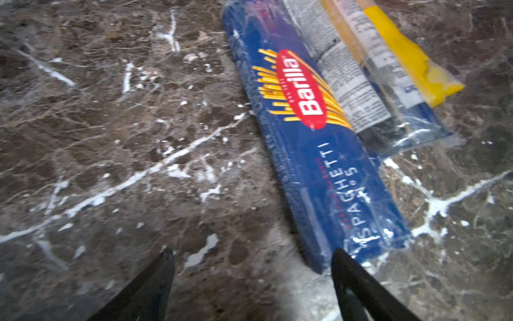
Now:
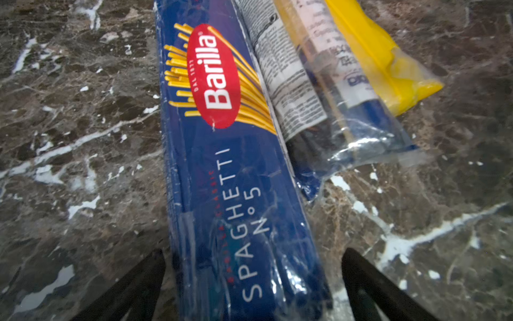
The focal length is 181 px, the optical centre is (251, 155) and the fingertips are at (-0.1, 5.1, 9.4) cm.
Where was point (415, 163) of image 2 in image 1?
[453, 145]
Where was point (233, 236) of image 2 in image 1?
[344, 199]
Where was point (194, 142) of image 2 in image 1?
[299, 139]
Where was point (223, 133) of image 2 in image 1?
[320, 131]
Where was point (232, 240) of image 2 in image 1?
[344, 202]
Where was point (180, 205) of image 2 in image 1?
[299, 183]
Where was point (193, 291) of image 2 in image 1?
[321, 237]
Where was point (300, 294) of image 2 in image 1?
[394, 231]
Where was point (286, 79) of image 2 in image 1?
[352, 88]
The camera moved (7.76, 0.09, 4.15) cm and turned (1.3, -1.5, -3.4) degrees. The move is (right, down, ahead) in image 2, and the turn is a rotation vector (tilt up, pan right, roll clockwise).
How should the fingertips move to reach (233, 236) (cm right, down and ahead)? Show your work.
Match in image 1: (344, 199)
Lens distortion: small
Corrected for the turn = (344, 199) rotated by (-1.3, 1.5, 3.4) degrees = (348, 210)
Parallax in x = 348 - 233 = 115 px
Pixels from centre = 348 - 251 = 97 px
Depth = (focal length * move right - pixels from centre * move ahead) / parallax = (181 * 7.76 - 97 * 4.15) / 115 = (1404.56 - 402.55) / 115 = 1002.01 / 115 = 8.7 cm
Right of the camera: about -0.9 cm
Down from the camera: about 3.6 cm
From the fingertips = (right, down, depth) - fingertips = (-0.9, 3.6, 8.7) - (-0.1, 5.1, 9.4) = (-0.8, -1.5, -0.7) cm
Would the fingertips close on that exact spot? maybe
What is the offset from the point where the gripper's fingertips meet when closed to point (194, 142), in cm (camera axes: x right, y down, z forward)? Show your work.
Match in image 1: (299, 139)
Lens distortion: small
Corrected for the turn = (299, 139) rotated by (-1.3, 1.5, 3.4) degrees = (305, 146)
Parallax in x = 305 - 194 = 111 px
Pixels from centre = 305 - 251 = 54 px
Depth = (focal length * move right - pixels from centre * move ahead) / parallax = (181 * 7.76 - 54 * 4.15) / 111 = (1404.56 - 224.1) / 111 = 1180.46 / 111 = 10.6 cm
Right of the camera = (x - centre x) * depth / focal length = (194 - 251) * 10.6 / 181 = -3.3 cm
Down from the camera = (y - centre y) * depth / focal length = (142 - 155) * 10.6 / 181 = -0.8 cm
From the fingertips = (right, down, depth) - fingertips = (-3.3, -0.8, 10.6) - (-0.1, 5.1, 9.4) = (-3.2, -5.9, 1.2) cm
Would the fingertips close on that exact spot? no
